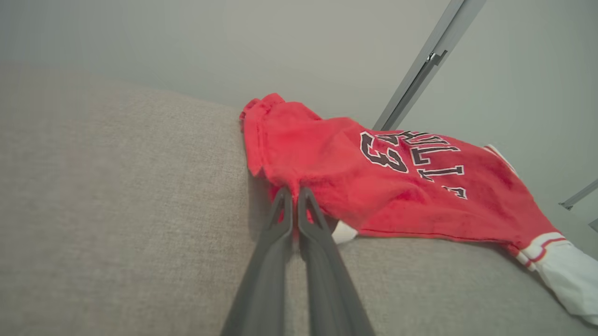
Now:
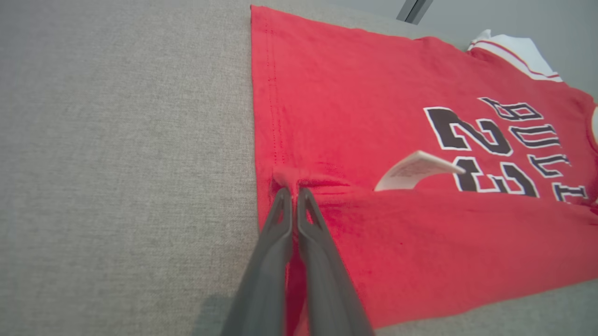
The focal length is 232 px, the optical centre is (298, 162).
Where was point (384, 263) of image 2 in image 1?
out of view
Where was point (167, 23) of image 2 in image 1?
[114, 150]
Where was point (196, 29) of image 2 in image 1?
[150, 160]
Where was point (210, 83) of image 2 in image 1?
[141, 248]
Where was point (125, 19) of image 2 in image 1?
[62, 142]
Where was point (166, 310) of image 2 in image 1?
out of view
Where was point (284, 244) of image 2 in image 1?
on the gripper
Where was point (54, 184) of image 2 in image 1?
out of view
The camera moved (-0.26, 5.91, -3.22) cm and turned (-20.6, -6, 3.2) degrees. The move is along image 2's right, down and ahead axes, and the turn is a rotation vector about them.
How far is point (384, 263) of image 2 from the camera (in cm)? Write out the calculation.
Same point in image 1: out of view, so can't triangulate
Estimated depth ≈ 12.2 cm
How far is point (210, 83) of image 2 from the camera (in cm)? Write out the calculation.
Same point in image 1: (141, 248)
Lens distortion: small
With the camera's turn undone = (141, 248) rotated by (20.6, 6, -3.2) degrees = (185, 165)
Disparity in y = 165 - 83 = 82 px
Pixels from centre = 165 - 162 = 3 px
Depth = (focal length × move down - pixels from centre × move ahead) / disparity = (232 × 5.91 - 3 × (-3.22)) / 82 = (1371.12 - (-9.66)) / 82 = 1380.78 / 82 = 16.8 cm
